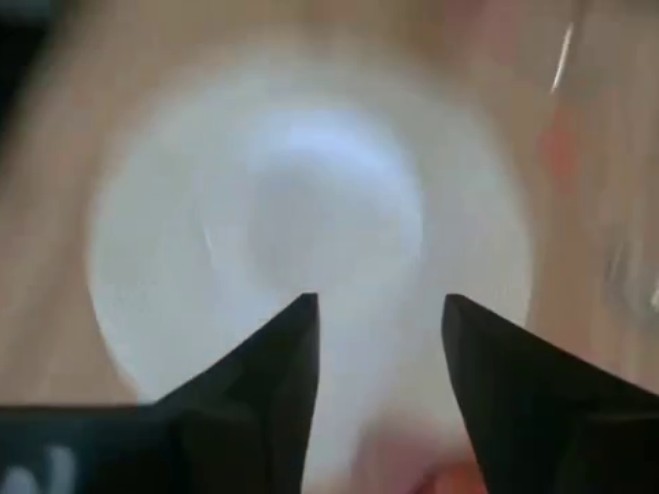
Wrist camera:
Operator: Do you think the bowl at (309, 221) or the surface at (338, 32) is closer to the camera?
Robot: The bowl at (309, 221)
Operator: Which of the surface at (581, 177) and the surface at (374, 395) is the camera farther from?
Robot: The surface at (581, 177)
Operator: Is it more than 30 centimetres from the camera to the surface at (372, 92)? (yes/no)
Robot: Yes
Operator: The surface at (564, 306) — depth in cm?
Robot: About 40.7 centimetres
